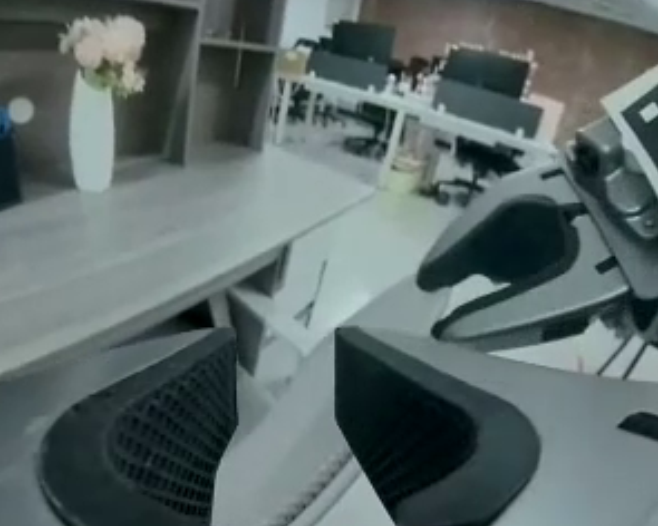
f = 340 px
The estimated distance from the surface at (108, 54) to the surface at (70, 85) is 25 centimetres.
The depth of the surface at (70, 85) is 47 centimetres.
The Euclidean distance from the surface at (175, 417) to the surface at (235, 145) measures 86 centimetres.
Relative to the surface at (429, 83), the surface at (482, 170) is further back by 53 centimetres.
